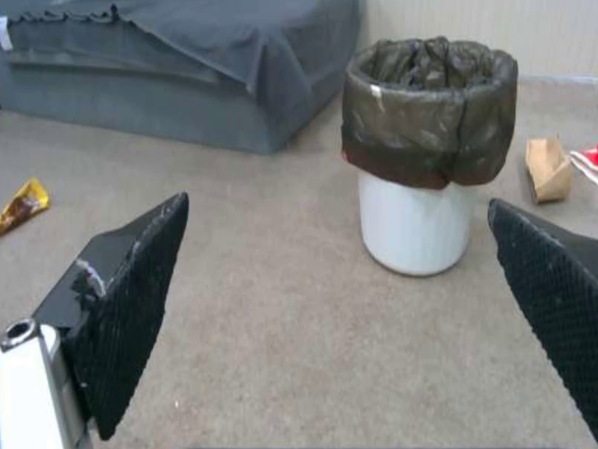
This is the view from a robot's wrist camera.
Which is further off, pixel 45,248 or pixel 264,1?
Pixel 264,1.
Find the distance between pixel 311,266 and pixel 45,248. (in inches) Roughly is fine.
Around 24 inches.
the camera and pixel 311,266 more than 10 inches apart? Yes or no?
Yes.
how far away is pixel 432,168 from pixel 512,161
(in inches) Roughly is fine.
Around 20 inches.
